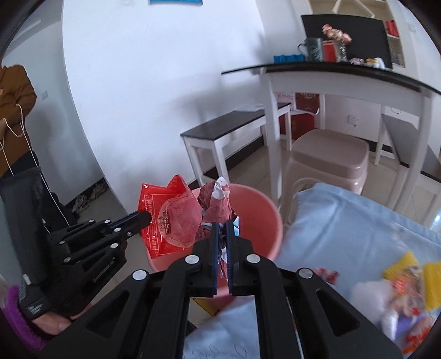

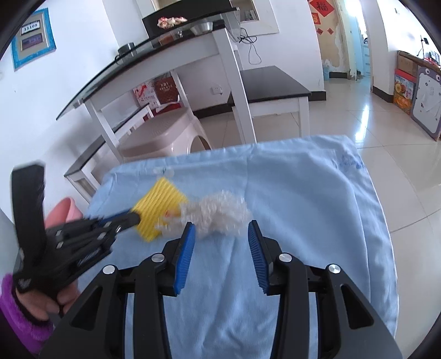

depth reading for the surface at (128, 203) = 27 cm
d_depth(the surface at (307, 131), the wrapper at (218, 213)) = 44 cm
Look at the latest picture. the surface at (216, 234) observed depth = 19 cm
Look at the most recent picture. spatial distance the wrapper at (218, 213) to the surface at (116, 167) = 32 cm
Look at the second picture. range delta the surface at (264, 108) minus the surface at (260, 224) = 38 cm
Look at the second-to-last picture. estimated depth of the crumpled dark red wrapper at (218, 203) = 13 cm
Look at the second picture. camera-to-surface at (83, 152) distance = 96 cm
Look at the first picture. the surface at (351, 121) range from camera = 123 cm
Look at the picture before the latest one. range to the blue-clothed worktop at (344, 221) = 24 cm
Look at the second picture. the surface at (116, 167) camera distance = 35 cm
